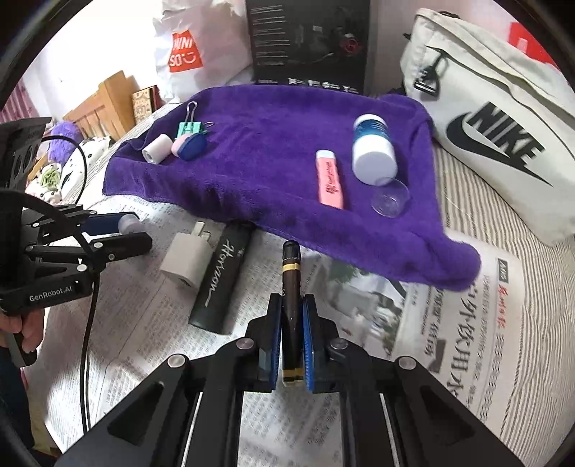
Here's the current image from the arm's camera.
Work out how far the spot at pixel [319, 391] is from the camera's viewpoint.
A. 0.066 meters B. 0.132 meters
A

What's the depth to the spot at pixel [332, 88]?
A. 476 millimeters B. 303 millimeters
B

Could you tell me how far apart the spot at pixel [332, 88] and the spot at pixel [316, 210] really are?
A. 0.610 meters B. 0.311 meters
B

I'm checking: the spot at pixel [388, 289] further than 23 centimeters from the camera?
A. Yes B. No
B

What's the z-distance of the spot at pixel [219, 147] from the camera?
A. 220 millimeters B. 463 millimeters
A

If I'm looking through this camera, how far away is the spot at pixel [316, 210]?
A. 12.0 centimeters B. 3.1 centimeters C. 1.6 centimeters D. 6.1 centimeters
A

